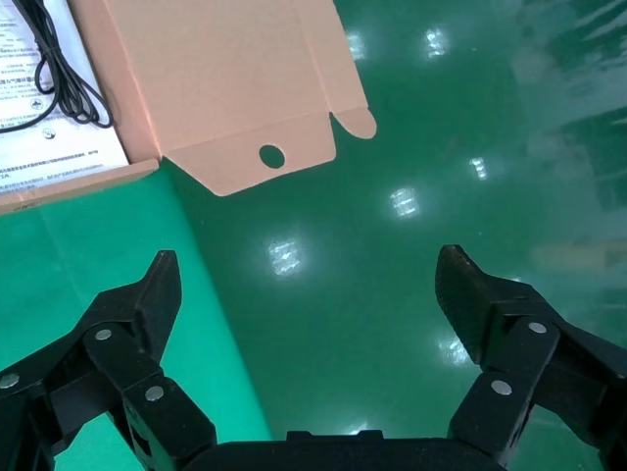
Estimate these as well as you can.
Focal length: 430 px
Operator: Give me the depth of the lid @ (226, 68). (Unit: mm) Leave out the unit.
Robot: 327
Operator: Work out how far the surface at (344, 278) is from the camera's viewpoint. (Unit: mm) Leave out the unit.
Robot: 482
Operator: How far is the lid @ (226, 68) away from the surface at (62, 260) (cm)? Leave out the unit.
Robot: 18.8
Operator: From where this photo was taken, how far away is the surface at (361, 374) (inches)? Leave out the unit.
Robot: 18.6
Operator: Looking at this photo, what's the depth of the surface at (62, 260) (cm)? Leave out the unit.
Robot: 29.1
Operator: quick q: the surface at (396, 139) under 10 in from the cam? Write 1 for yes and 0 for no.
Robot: 0
